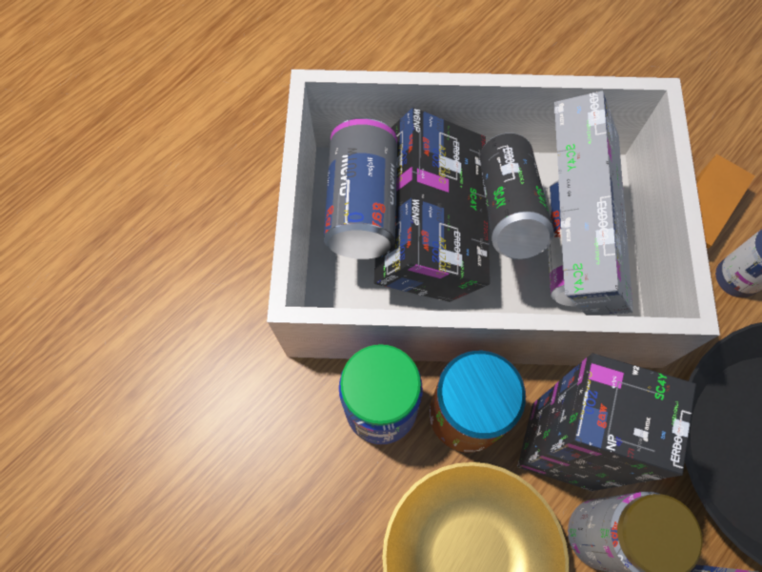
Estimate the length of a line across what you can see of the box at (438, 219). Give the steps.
Real size ≈ 17.9 cm
Endpoints: (428, 297), (451, 122)
Size in pixels = √((451 − 428)² + (297 − 122)²) = 177 px
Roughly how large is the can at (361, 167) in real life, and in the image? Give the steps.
Real size ≈ 13.3 cm
Endpoints: (358, 258), (363, 117)
Size in pixels = √((363 − 358)² + (258 − 117)²) = 141 px
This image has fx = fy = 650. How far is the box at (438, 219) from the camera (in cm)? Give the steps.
Distance = focal length × real size / size in pixels = 650 × 17.9 / 177 = 65.7 cm
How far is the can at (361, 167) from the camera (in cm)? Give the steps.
Distance = focal length × real size / size in pixels = 650 × 13.3 / 141 = 61.3 cm
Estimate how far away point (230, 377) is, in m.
0.656
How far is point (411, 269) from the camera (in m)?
0.596
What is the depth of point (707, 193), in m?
0.684
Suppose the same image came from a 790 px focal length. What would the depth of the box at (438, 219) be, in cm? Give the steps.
Distance = focal length × real size / size in pixels = 790 × 17.9 / 177 = 79.9 cm
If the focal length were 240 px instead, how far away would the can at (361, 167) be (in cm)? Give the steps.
Distance = focal length × real size / size in pixels = 240 × 13.3 / 141 = 22.6 cm
